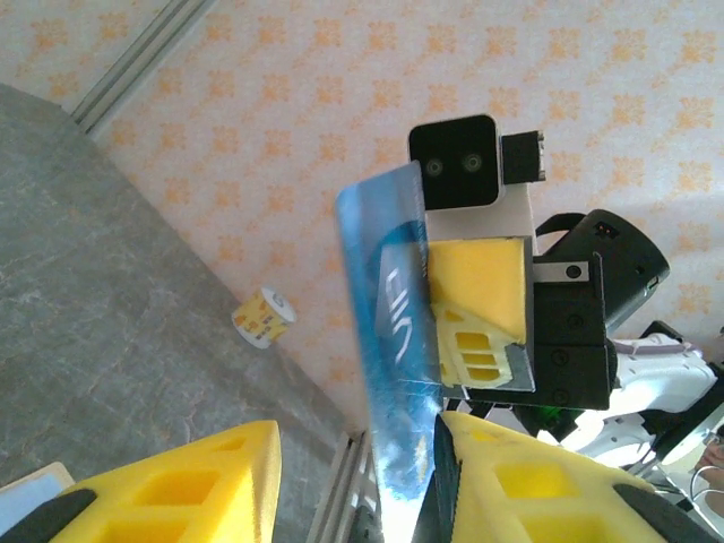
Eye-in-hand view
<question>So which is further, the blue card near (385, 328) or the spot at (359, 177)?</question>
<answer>spot at (359, 177)</answer>
